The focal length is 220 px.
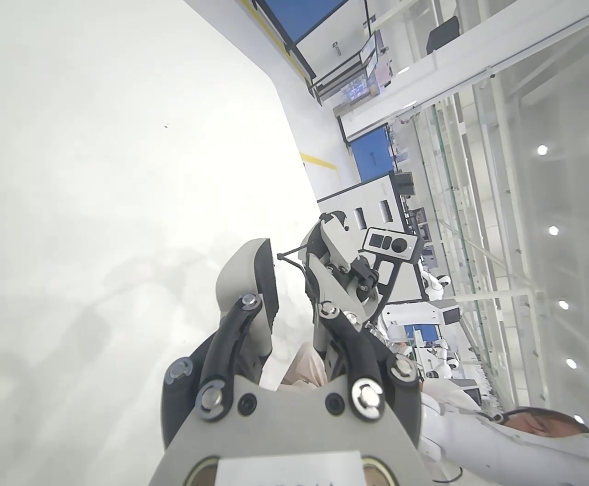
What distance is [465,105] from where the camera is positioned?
3112 mm

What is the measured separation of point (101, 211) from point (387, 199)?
3.589ft

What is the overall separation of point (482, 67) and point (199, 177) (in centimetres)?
356.0

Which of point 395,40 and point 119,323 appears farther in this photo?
point 395,40

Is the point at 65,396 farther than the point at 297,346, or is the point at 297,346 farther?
the point at 297,346

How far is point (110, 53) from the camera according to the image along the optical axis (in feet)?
0.652

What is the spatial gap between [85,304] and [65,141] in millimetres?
128

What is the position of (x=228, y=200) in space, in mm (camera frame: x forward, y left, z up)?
(307, 89, 81)

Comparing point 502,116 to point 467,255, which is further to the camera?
point 467,255

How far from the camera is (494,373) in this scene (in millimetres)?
3642

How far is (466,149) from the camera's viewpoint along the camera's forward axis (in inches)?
132.27

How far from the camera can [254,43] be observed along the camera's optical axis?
1767mm

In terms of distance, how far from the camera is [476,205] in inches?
139.63

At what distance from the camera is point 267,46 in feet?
6.563

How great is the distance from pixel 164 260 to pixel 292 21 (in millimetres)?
3040

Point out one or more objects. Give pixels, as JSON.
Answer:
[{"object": "zip tie", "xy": [290, 252]}]

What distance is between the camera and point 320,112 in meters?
3.020

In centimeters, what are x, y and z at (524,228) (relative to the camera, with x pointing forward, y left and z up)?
(284.2, -332.4, 39.9)
